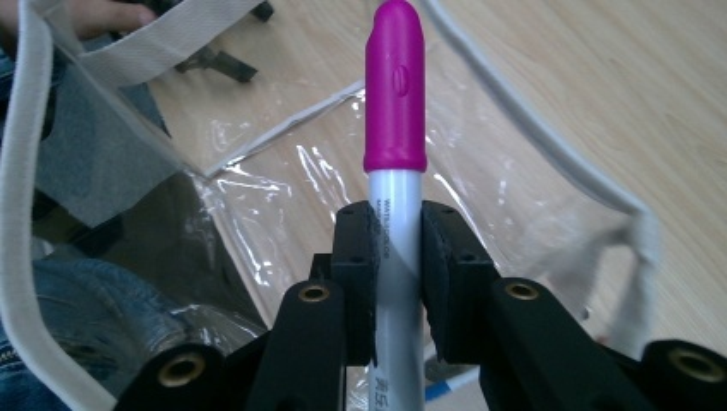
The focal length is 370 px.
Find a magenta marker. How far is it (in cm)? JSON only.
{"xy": [395, 158], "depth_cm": 10.5}
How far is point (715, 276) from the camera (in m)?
0.303
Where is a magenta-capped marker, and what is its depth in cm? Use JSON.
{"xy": [395, 47], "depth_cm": 10.9}
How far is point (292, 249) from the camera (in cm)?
32.7
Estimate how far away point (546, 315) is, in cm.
6.4
